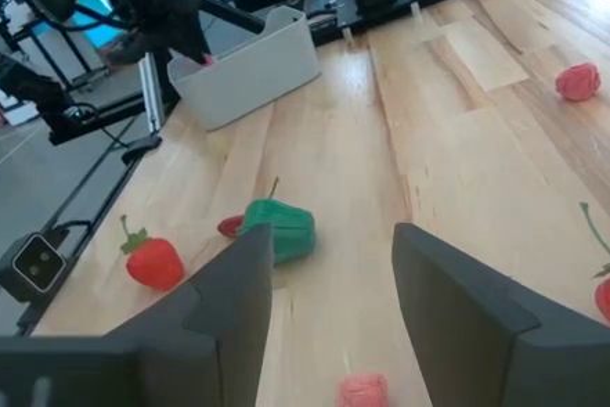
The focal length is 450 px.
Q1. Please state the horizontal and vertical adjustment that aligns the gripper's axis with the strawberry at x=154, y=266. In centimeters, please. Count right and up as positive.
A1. -12.4, -14.6

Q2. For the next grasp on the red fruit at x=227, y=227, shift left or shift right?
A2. left

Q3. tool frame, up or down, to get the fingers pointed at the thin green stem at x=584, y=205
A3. down

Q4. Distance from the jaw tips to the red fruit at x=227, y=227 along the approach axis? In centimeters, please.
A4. 23.9

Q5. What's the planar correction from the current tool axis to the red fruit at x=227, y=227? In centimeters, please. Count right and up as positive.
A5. -7.0, -13.0

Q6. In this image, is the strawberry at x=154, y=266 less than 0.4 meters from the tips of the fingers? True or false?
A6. True.

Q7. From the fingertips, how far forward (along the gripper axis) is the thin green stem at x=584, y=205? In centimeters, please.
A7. 14.7

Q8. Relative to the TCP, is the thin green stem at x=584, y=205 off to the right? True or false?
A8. True.

